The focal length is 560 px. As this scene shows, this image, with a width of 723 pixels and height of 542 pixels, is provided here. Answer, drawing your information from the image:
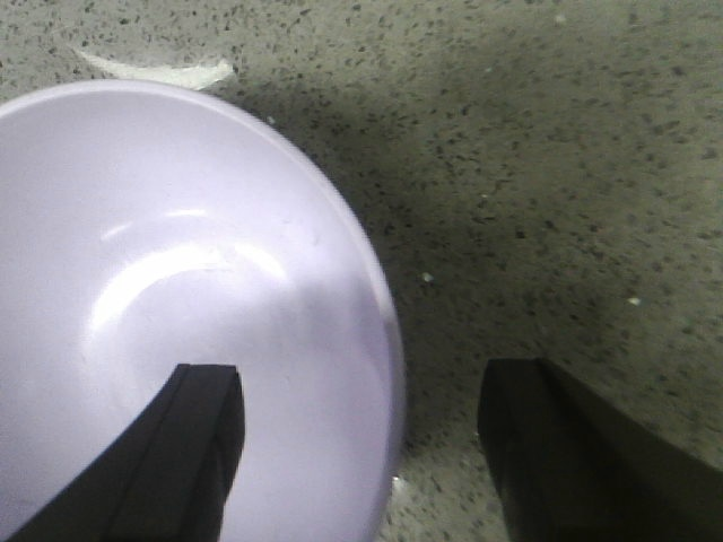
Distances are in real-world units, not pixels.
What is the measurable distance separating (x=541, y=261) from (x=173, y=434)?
11.2 cm

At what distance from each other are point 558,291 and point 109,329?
130mm

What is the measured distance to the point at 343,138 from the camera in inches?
6.81

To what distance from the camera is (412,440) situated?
6.34 inches

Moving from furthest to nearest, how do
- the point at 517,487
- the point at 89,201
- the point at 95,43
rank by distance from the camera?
the point at 95,43 > the point at 89,201 > the point at 517,487

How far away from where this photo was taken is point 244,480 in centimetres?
15.7

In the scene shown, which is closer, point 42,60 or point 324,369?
point 324,369

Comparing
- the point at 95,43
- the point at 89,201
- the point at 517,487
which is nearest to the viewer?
the point at 517,487

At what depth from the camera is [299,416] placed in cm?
15.7

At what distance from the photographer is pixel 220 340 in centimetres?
16.3

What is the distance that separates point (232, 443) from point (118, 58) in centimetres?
14.1

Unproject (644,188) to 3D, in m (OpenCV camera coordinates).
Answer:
(0.079, -0.018, 0.160)

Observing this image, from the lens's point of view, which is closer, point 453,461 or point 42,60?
point 453,461

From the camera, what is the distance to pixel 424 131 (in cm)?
17.0

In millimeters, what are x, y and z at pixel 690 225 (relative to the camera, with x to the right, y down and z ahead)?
(90, -7, 157)

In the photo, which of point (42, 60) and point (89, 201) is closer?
point (89, 201)

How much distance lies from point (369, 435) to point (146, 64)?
13.7 cm

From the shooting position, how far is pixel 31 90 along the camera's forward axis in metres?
0.188

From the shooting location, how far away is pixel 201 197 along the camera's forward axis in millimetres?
153

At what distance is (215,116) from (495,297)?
9.1 cm

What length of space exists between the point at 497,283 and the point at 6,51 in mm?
179

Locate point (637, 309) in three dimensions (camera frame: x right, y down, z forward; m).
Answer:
(0.075, 0.016, 0.157)

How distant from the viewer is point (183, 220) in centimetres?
15.9
